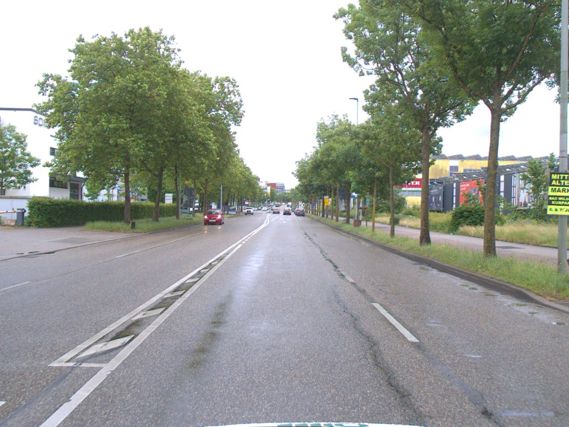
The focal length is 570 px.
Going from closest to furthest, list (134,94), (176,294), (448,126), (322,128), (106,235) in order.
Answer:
(176,294) → (448,126) → (106,235) → (134,94) → (322,128)

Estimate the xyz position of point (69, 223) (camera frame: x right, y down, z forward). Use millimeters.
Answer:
(-14600, 634, 39161)

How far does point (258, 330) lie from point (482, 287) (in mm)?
7045

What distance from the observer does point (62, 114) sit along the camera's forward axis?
3601cm

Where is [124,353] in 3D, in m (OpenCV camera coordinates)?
(-1.69, 1.41, 6.09)

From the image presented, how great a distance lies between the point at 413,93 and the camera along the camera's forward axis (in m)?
24.3

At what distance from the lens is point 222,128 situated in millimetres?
46055

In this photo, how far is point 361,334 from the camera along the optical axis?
24.0 ft

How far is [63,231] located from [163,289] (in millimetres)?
24429

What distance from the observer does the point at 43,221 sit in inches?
1380

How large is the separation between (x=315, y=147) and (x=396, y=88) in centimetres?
3768

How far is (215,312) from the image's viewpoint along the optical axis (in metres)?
8.33

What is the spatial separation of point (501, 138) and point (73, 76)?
2850 centimetres

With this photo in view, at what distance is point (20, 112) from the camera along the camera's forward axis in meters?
62.3

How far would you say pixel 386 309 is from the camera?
9.15 meters

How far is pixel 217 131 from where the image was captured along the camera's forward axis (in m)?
45.9

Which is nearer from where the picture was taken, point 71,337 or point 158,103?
point 71,337

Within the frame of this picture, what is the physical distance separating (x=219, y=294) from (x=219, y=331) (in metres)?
3.18

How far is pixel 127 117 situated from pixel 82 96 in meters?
2.87

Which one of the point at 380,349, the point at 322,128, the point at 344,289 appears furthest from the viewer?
the point at 322,128

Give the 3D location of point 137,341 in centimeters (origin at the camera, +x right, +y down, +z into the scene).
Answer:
(-166, 138, 651)

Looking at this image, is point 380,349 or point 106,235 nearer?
point 380,349

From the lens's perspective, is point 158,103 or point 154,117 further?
point 154,117
